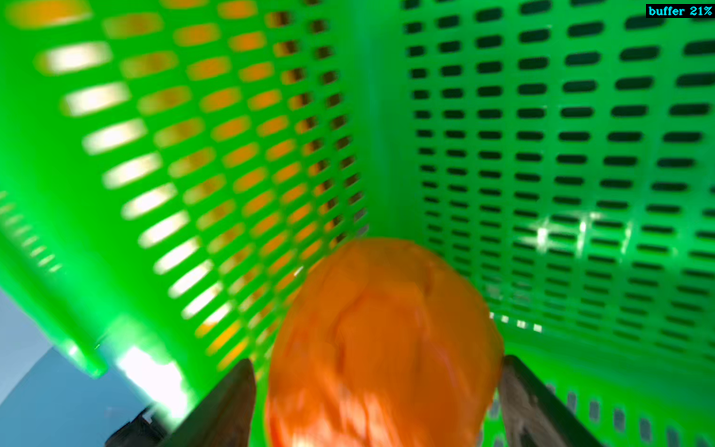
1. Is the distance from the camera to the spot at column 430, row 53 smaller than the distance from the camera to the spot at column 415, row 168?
yes
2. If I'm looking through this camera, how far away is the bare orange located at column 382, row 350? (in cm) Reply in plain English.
9.4 cm from the camera.
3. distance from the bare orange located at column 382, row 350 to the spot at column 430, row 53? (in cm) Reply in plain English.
Around 8.7 cm.
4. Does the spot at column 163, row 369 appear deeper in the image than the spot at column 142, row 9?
yes
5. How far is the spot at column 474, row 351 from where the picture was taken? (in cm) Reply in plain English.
Somewhere near 9.4 cm.
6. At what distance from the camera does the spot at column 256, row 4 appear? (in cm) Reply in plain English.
It's roughly 8.9 cm from the lens.
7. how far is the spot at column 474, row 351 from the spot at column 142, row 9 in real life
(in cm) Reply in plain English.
Looks like 11.9 cm.
